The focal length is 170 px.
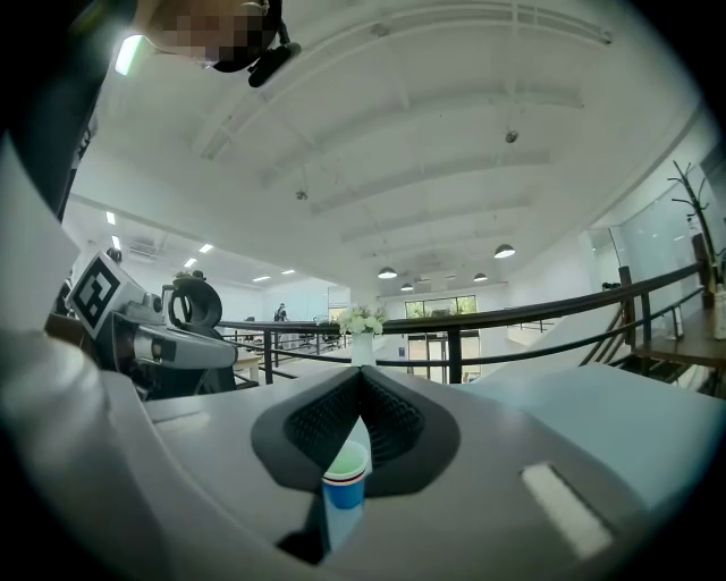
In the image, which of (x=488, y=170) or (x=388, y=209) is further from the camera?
(x=388, y=209)

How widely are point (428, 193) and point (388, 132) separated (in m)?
1.798

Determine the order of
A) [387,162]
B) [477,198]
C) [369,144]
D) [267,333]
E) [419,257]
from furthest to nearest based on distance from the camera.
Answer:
[419,257] → [477,198] → [387,162] → [369,144] → [267,333]

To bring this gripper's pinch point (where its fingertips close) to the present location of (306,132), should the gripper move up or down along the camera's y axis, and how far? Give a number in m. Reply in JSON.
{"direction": "up", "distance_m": 2.266}

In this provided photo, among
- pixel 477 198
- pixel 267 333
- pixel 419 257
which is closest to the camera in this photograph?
pixel 267 333

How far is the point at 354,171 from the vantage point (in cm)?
292.7

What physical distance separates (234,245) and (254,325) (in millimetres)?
2021

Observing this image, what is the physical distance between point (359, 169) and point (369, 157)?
33.3cm

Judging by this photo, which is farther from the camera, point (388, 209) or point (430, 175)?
point (388, 209)

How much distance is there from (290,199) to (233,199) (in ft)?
3.928

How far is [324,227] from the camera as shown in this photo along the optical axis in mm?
4459

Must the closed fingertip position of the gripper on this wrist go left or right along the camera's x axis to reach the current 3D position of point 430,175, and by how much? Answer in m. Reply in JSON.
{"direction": "right", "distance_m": 1.307}

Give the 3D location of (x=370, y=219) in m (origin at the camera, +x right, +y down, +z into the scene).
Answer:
(0.148, -1.721, 4.434)

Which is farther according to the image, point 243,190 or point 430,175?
point 430,175

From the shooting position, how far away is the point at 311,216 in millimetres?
3923

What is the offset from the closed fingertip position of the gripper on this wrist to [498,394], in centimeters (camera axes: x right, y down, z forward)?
(44.7, 31.2, 31.4)

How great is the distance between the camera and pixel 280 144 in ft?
6.679

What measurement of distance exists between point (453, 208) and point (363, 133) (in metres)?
2.948

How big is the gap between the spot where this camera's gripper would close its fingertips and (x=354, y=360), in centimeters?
48.9

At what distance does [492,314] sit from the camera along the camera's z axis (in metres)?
0.704

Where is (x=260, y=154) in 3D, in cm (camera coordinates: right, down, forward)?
(-166.8, -205.7, 210.1)

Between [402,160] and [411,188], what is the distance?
78.2 cm

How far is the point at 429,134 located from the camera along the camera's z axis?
211.6cm

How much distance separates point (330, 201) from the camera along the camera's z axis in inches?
142.70

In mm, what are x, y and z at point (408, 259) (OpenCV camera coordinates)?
(1592, -882, 6042)

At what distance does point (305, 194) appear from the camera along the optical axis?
94.77 inches

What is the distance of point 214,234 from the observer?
221.8 centimetres
